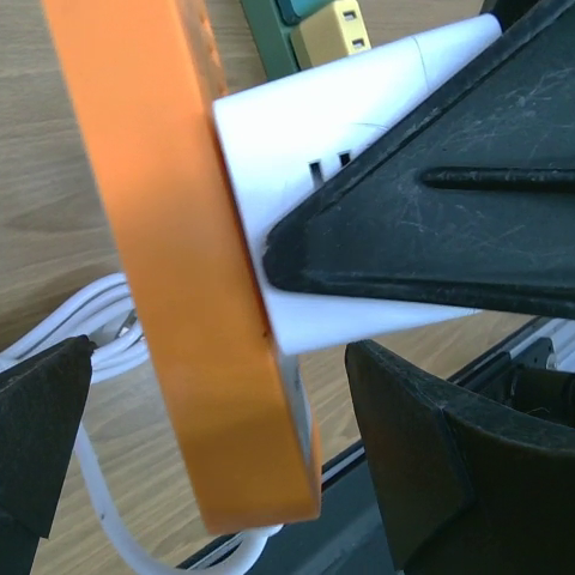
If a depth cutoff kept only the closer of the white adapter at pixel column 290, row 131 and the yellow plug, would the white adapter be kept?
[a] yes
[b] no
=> a
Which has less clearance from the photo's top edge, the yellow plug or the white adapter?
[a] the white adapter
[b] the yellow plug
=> b
